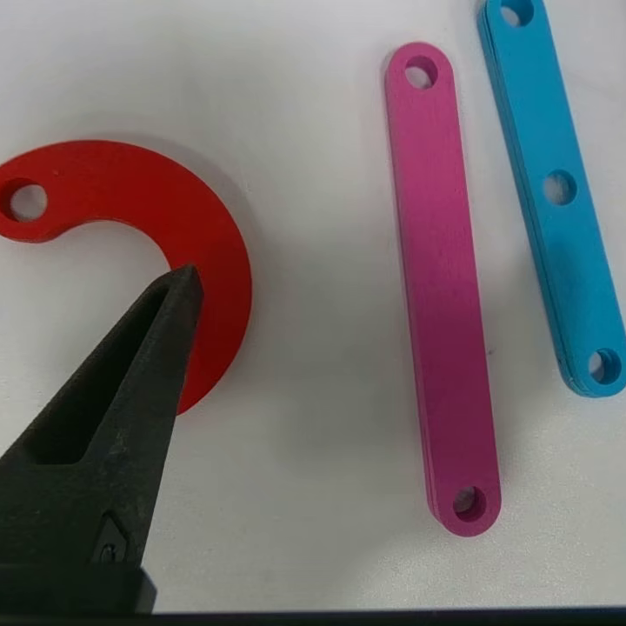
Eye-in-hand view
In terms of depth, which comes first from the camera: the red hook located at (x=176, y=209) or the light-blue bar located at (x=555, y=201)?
red hook
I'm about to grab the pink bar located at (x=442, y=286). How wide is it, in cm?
2.0
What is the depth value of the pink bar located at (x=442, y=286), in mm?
149
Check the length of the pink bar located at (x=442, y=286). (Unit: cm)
13.3
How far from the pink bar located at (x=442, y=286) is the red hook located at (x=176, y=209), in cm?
7.0
